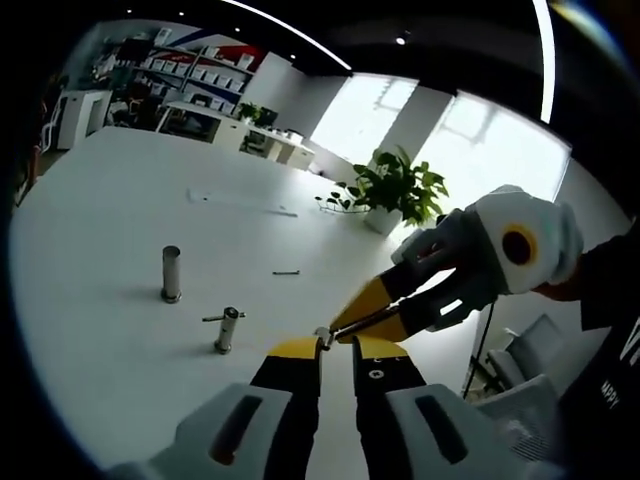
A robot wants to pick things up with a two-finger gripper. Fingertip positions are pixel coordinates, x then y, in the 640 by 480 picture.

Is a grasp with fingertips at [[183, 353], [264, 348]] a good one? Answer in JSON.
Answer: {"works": false, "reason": "slips"}

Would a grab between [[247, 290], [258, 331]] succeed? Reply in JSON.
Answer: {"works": false, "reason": "misses"}

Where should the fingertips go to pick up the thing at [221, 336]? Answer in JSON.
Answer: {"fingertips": [[219, 308], [226, 357]]}

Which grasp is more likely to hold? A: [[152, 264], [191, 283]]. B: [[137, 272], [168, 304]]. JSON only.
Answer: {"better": "A", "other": "misses"}

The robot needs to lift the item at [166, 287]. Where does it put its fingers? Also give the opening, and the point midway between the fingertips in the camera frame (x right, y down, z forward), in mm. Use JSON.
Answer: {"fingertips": [[153, 273], [188, 276]], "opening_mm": 42, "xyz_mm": [-168, 32, 171]}

